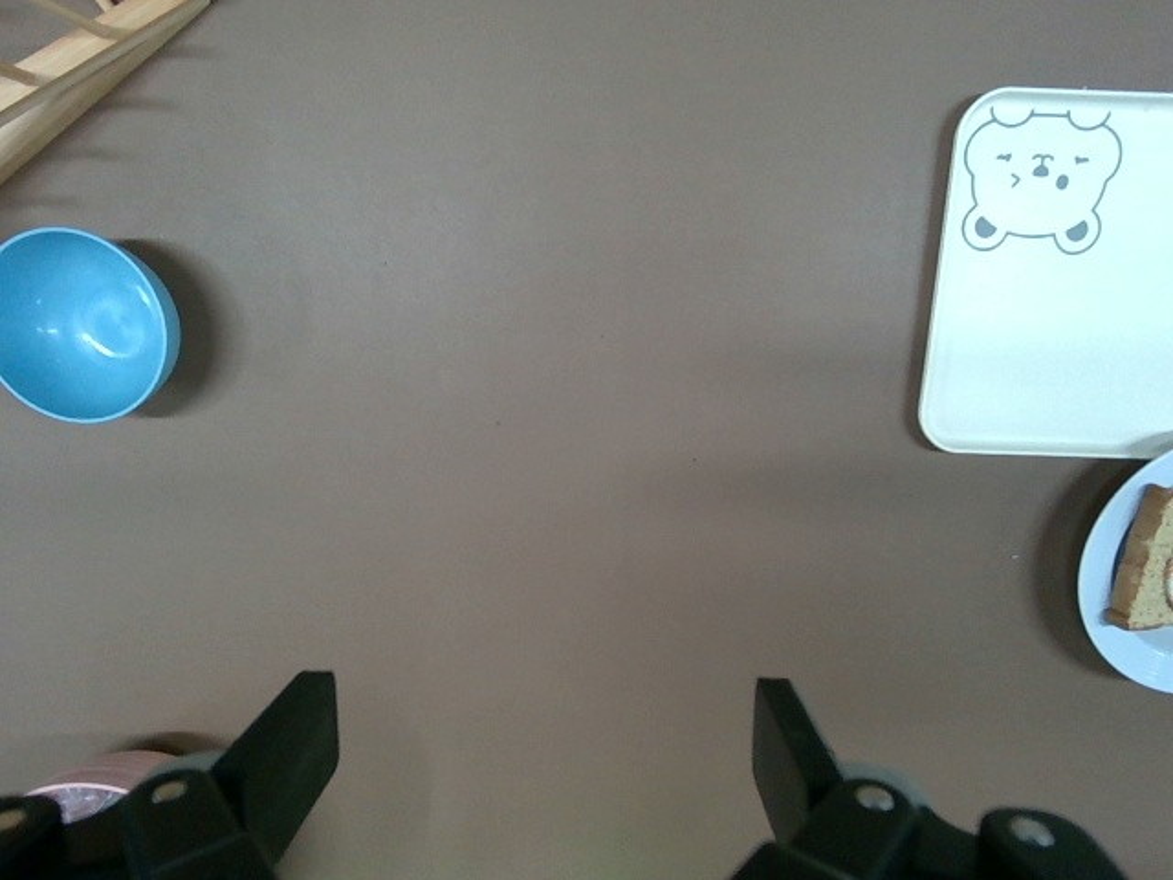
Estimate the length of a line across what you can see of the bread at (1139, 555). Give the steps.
Actual span ≈ 9.2 cm
Opposite edges: (1139, 508), (1139, 629)
Apparent span = 629 − 508 = 121 px
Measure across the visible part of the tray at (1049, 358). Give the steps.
Actual span ≈ 26.8 cm
Opposite edges: (1045, 453), (1057, 90)
Apparent span = √((1057 − 1045)² + (453 − 90)²) = 363 px
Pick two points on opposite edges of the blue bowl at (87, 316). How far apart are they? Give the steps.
Actual span ≈ 13.3 cm
Opposite edges: (89, 233), (89, 422)
Apparent span = 422 − 233 = 189 px
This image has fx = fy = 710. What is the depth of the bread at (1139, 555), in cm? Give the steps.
Distance = focal length × actual span / apparent span = 710 × 9.2 / 121 = 54.0 cm
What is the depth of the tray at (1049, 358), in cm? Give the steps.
Distance = focal length × actual span / apparent span = 710 × 26.8 / 363 = 52.4 cm
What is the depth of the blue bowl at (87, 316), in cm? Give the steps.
Distance = focal length × actual span / apparent span = 710 × 13.3 / 189 = 50.0 cm
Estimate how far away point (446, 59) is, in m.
0.498
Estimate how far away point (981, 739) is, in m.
0.611
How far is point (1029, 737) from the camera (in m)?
0.611
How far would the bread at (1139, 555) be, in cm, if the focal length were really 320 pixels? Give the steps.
Distance = focal length × actual span / apparent span = 320 × 9.2 / 121 = 24.3 cm
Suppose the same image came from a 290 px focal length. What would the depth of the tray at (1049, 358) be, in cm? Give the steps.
Distance = focal length × actual span / apparent span = 290 × 26.8 / 363 = 21.4 cm
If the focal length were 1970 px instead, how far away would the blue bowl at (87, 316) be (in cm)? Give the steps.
Distance = focal length × actual span / apparent span = 1970 × 13.3 / 189 = 138.6 cm
